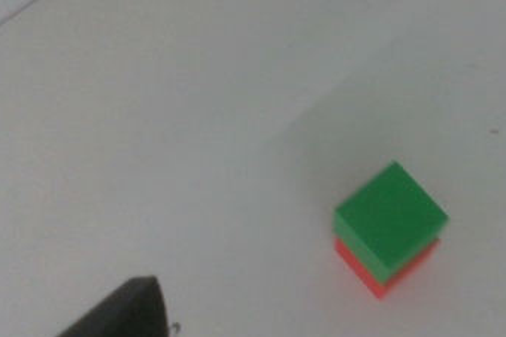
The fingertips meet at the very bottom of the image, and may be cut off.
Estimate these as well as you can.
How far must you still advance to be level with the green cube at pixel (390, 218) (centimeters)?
24.0 centimeters in the pointing direction.
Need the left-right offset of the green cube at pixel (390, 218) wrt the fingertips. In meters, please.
I'd say 0.016 meters to the right.
